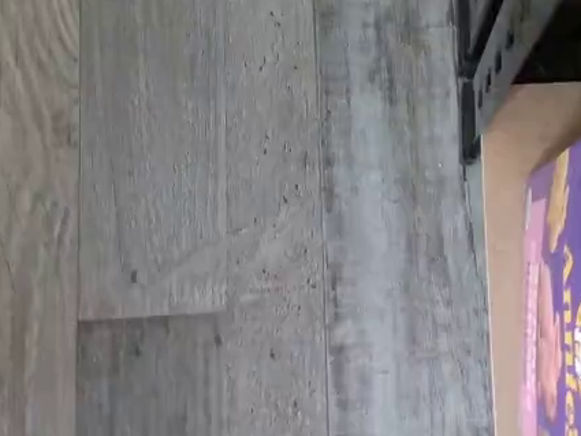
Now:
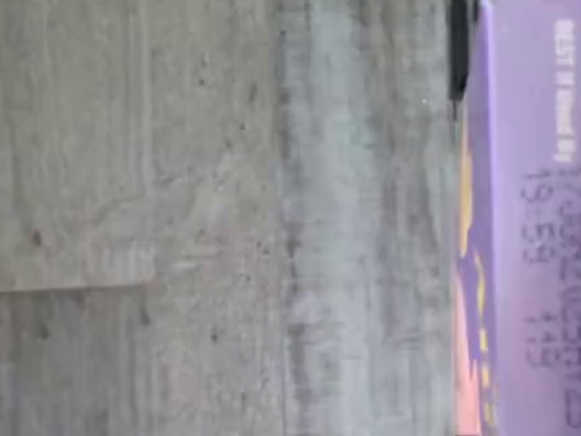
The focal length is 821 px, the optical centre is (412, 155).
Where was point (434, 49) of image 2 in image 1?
[448, 125]
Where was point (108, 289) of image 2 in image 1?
[189, 316]
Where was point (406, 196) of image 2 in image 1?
[426, 242]
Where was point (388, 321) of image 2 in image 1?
[412, 344]
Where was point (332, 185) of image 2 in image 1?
[367, 233]
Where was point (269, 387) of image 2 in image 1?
[316, 397]
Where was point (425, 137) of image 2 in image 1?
[441, 194]
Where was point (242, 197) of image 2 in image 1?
[295, 242]
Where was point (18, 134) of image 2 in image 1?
[121, 193]
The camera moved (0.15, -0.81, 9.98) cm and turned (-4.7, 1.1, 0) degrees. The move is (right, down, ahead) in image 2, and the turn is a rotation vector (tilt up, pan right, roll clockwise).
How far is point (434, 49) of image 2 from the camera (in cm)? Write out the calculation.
Same point in image 1: (448, 125)
Lens distortion: small
With the camera's turn undone = (448, 125) rotated by (4.7, -1.1, 0) degrees = (432, 57)
Disparity in y = 57 - 49 = 8 px, too small to triangulate
Depth ~ 40.1 cm
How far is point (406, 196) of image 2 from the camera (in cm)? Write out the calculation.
Same point in image 1: (426, 242)
Lens distortion: small
With the camera's turn undone = (426, 242) rotated by (4.7, -1.1, 0) degrees = (410, 174)
Disparity in y = 174 - 196 = -22 px
Pixels from centre = 174 - 155 = 19 px
Depth = (focal length * move down - pixels from centre * move ahead) / disparity = (821 * (-0.81) - 19 * 9.98) / (-22) = (-665.01 - 189.62) / (-22) = -854.63 / (-22) = 38.8 cm
